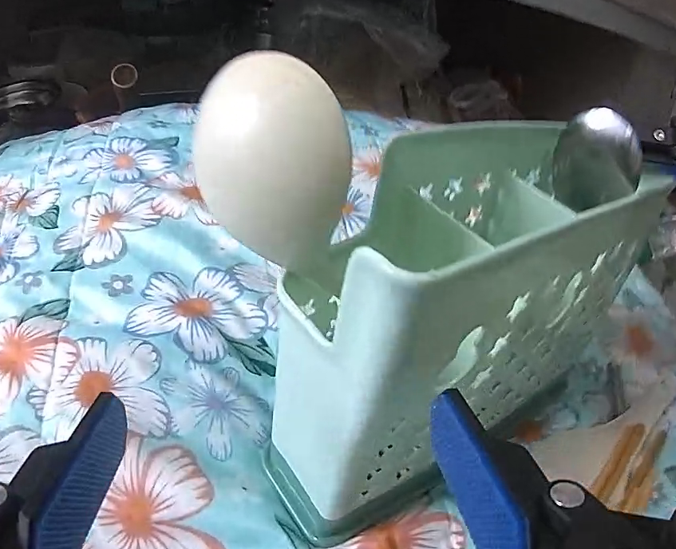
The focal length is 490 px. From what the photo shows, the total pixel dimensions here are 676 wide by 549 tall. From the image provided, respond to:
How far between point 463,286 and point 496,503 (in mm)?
50

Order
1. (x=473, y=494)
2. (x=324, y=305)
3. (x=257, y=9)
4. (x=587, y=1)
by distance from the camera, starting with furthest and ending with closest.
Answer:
(x=257, y=9), (x=587, y=1), (x=324, y=305), (x=473, y=494)

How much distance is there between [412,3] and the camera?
549mm

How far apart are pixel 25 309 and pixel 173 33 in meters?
0.63

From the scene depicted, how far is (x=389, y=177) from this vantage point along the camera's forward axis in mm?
162

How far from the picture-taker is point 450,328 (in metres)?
0.12

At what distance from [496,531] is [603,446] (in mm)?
198

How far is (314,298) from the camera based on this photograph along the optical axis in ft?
0.46

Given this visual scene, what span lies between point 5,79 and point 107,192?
0.58 m

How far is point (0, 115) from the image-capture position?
56.1 centimetres

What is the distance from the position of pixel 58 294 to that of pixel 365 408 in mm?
203

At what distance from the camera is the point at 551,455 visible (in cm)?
22.5

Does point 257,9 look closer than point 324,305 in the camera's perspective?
No

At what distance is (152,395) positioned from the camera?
21.0 cm

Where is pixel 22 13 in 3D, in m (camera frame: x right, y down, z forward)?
(-0.544, -0.472, 0.645)

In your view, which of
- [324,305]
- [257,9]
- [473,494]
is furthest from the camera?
[257,9]

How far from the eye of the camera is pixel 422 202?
0.17 meters

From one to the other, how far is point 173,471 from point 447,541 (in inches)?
4.76

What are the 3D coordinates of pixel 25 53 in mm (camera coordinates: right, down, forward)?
(-512, -378, 638)

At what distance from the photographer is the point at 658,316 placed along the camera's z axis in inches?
12.78

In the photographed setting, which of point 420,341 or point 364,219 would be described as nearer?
point 420,341

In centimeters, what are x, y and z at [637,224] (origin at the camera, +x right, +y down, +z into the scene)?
(12.8, -2.1, 18.0)
